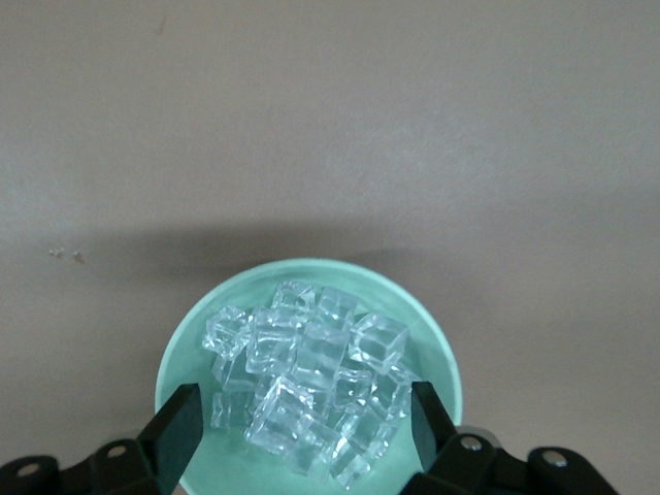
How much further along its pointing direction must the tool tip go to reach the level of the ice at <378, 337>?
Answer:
3.6 centimeters
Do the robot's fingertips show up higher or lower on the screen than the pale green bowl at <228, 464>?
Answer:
higher
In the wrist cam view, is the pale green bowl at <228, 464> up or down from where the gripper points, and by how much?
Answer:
5.2 centimeters down
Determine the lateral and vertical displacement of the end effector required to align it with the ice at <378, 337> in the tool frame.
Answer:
3.4 centimeters right; 1.2 centimeters up
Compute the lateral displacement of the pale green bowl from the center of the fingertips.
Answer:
4.1 centimeters left
